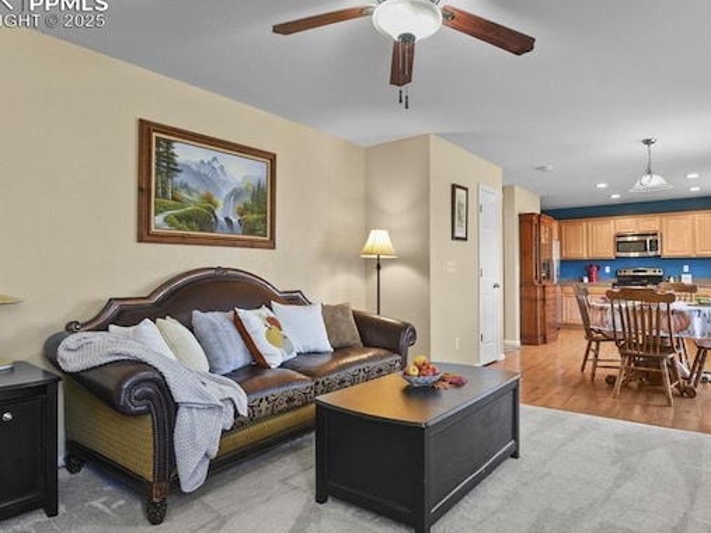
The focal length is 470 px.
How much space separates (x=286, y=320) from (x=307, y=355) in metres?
0.32

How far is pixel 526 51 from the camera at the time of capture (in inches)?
88.2

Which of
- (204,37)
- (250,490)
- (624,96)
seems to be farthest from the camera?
(624,96)

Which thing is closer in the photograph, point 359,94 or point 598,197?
point 359,94

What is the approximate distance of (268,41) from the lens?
9.44 ft

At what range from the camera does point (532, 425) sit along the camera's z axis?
3.23 meters

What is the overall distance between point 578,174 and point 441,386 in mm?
4997

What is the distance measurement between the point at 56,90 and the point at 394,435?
2.74 metres

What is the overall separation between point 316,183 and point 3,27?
95.1 inches

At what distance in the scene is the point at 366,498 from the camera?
2.06 m

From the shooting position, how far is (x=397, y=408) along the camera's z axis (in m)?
2.07

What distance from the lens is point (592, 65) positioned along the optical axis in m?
3.05

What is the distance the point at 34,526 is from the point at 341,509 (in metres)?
1.31

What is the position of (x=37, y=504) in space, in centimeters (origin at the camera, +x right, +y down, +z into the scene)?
(-140, 105, 214)

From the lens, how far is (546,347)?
683 cm

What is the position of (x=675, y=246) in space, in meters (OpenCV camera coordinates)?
(5.61, -0.36, 8.01)

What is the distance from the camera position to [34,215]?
2783 millimetres

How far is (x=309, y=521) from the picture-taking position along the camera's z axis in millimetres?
2047

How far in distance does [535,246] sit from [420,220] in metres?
3.28

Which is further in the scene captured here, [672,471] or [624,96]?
[624,96]

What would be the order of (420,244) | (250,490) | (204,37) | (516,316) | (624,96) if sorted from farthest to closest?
(516,316) → (420,244) → (624,96) → (204,37) → (250,490)

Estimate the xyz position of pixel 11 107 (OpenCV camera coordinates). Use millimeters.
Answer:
(-1877, -870, 2727)

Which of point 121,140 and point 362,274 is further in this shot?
point 362,274
